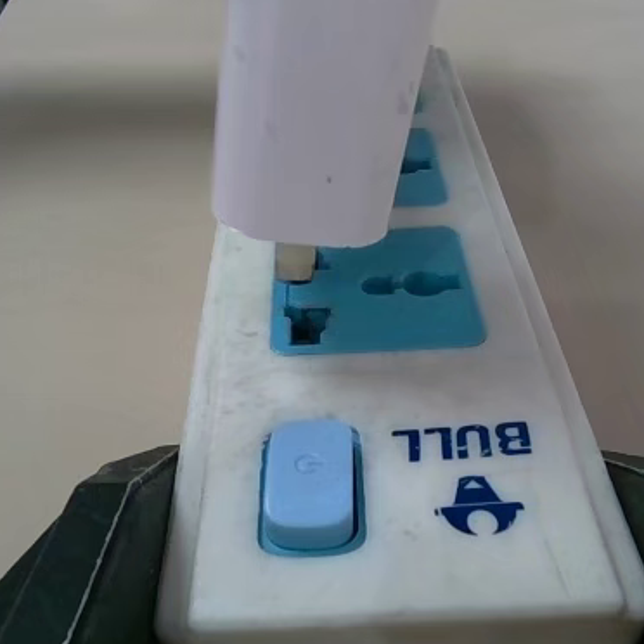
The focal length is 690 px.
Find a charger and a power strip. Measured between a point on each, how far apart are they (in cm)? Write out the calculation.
Charger: at (321, 111), depth: about 7.4 cm
Power strip: at (476, 511), depth: about 7.8 cm
Offset across the image: about 4.8 cm
Depth offset = 7.8 - 7.4 = 0.4 cm
Straight-line distance = sqrt(offset across the image^2 + depth offset^2) = sqrt(4.8^2 + 0.4^2) = 4.8 cm
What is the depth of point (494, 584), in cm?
7.2
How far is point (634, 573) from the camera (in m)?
0.07
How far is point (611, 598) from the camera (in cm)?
7.0
